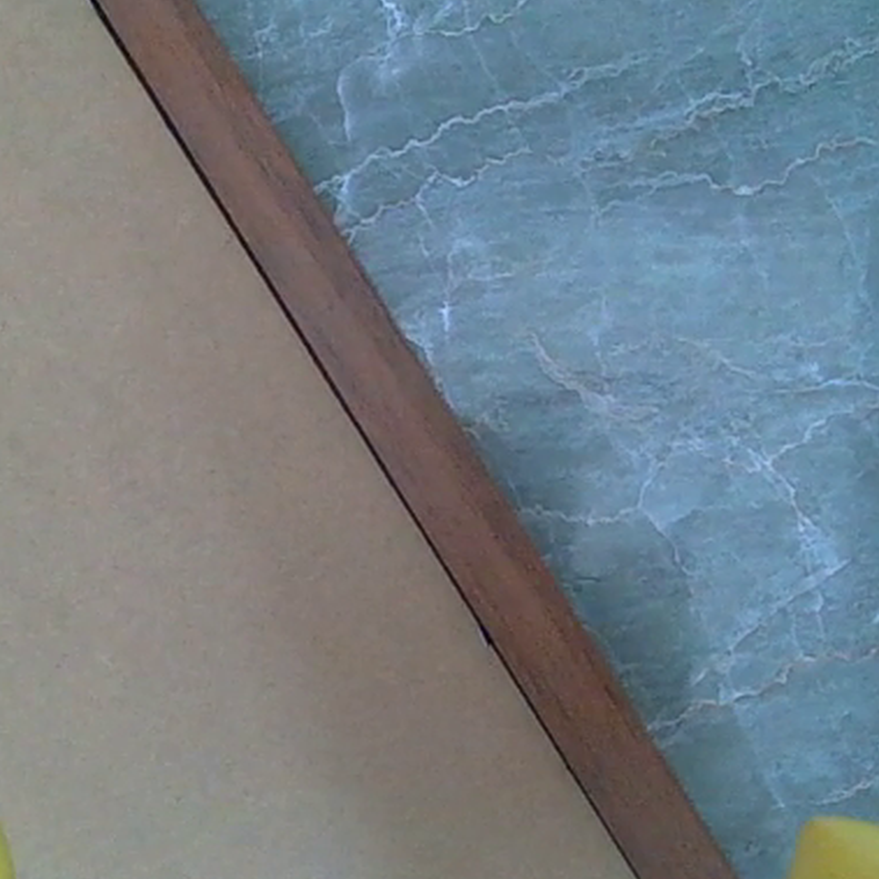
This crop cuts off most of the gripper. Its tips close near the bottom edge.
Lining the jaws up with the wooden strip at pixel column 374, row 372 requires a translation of 0.00m left and 0.02m up.
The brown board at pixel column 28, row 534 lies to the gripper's left.
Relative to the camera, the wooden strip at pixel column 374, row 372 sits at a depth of 0.18m.
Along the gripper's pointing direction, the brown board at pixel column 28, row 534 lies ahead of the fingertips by 0.10m.
